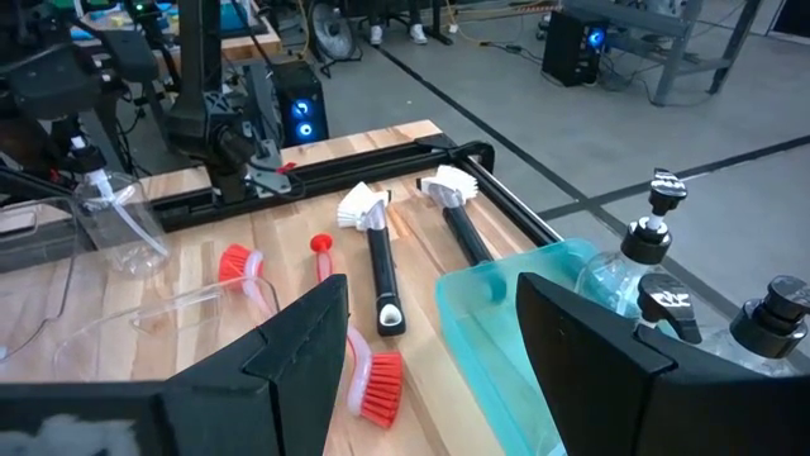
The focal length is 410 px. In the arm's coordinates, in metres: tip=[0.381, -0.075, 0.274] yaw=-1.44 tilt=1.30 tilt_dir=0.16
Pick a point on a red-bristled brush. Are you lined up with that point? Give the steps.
Red-bristled brush: at (375, 388)
Going straight down, the gripper lands: below the picture
Gap right in the picture: about -0.057 m
Gap up in the picture: about 0.136 m
Picture right, in the arm's axes = (cos(yaw), sin(yaw)) = (cos(-1.44), sin(-1.44)) = (0.130, -0.991)
Picture up, in the arm's axes = (-sin(yaw), cos(yaw)) = (0.991, 0.130)
Move = gap right * picture right + gap up * picture up = -0.057 * (0.130, -0.991) + 0.136 * (0.991, 0.130) = (0.127, 0.074) m
New position = tip + move = (0.381, -0.075) + (0.127, 0.074) = (0.508, -0.001) m
Distance to move = sqrt(0.127^2 + 0.074^2) = 0.147 m
Lined up (within 0.02 m)? 0.147 >= 0.02, so no
